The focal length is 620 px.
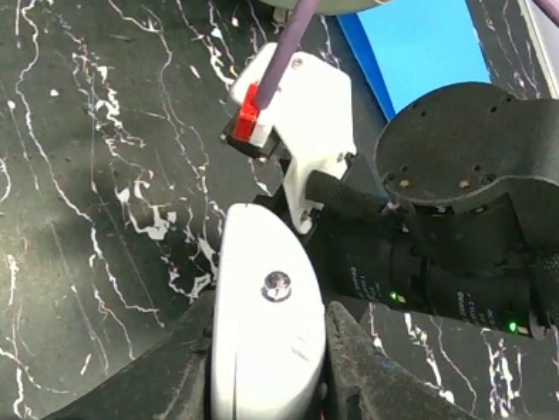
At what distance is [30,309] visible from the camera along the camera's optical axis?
339 mm

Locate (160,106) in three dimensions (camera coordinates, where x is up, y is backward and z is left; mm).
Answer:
(69, -415, 80)

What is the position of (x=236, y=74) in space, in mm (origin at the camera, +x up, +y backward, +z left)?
(99, -457, 31)

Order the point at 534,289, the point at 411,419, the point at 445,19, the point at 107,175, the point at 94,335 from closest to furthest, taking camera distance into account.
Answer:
the point at 411,419, the point at 534,289, the point at 94,335, the point at 107,175, the point at 445,19

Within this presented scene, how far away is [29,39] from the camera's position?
1.224 ft

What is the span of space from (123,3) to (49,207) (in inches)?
5.93

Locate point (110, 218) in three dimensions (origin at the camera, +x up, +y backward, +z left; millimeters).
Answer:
(-5, -377, 103)

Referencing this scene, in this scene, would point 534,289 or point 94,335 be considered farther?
point 94,335

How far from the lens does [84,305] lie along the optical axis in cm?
35.7

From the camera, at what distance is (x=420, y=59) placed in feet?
1.840

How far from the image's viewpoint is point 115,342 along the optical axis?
1.189 ft

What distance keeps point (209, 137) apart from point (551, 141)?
268 millimetres

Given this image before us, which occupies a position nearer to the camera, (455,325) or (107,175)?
(107,175)

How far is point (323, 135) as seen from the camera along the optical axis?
0.282 m

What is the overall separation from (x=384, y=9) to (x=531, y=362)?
0.360m

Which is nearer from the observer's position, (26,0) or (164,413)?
(164,413)

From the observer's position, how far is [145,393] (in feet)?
0.283

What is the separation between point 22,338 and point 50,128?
0.405 ft

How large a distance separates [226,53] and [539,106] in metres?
0.287

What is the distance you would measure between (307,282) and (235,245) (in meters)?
0.015

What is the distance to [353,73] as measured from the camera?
0.528 m

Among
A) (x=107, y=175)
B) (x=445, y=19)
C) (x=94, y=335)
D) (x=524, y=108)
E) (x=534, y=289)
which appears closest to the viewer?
(x=524, y=108)

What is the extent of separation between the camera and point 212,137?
0.434m
